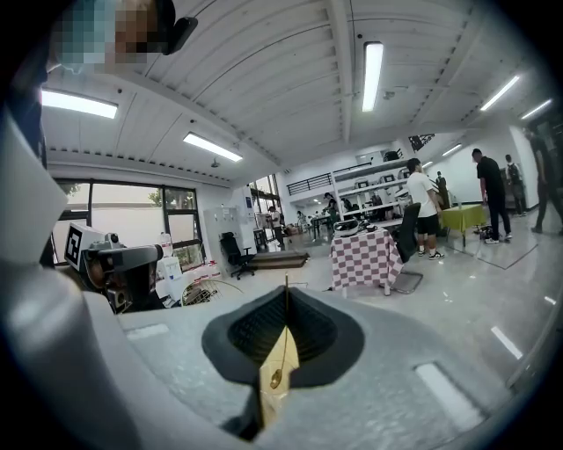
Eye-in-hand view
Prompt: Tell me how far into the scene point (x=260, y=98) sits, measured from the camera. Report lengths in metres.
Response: around 1.55 m

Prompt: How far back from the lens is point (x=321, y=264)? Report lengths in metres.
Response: around 2.91 m

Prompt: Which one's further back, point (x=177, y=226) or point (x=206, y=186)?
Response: point (x=206, y=186)

